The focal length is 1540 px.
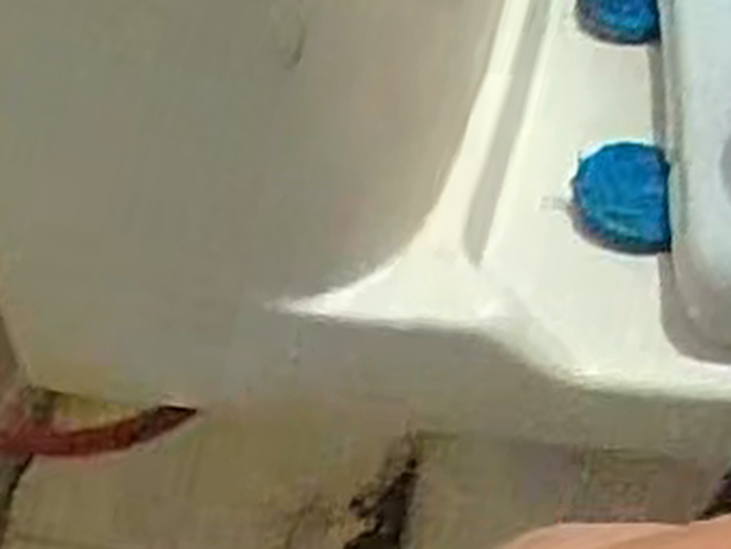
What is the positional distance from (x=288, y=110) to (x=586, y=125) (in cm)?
22.8

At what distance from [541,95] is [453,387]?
8.39 inches

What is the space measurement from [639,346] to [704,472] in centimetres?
5.9

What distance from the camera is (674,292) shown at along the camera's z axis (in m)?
0.626

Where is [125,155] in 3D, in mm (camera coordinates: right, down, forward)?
(-97, -48, 629)

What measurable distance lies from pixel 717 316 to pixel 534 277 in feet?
0.269

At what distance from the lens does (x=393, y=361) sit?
62.9 cm

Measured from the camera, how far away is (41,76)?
591 mm

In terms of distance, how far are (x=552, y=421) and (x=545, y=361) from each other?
3.0 cm

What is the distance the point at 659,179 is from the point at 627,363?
0.095 metres

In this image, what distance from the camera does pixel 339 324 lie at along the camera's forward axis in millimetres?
622

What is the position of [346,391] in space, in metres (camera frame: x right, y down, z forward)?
(-0.008, 0.049, 0.639)

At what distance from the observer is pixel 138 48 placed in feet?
1.881

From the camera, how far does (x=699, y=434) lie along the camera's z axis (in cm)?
62.0

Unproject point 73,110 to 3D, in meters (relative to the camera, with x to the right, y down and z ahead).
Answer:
(-0.113, -0.063, 0.607)

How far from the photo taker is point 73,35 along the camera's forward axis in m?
0.570

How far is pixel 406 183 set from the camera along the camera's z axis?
66.8 cm

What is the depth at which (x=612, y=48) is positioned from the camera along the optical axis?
798 millimetres
